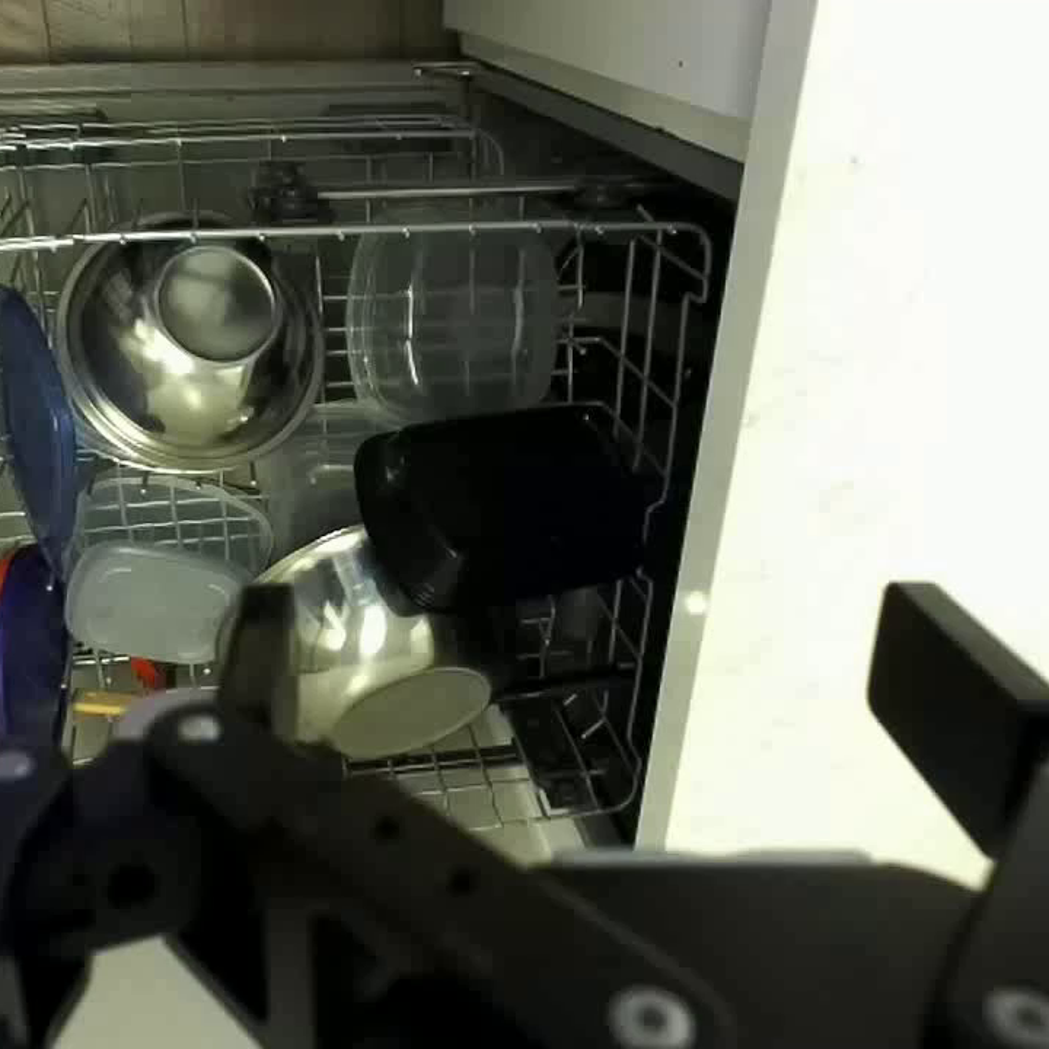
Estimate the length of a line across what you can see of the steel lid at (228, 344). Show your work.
Actual span ≈ 18.0 cm
Opposite edges: (64, 344), (322, 344)
Apparent span = 322 - 64 = 258 px
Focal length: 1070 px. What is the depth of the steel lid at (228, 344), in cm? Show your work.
Distance from the camera = focal length × actual span / apparent span = 1070 × 18.0 / 258 = 74.7 cm
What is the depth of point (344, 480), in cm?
80.4
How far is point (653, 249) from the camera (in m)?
0.745
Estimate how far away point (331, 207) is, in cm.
76.0
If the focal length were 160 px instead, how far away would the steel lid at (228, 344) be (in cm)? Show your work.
Distance from the camera = focal length × actual span / apparent span = 160 × 18.0 / 258 = 11.2 cm
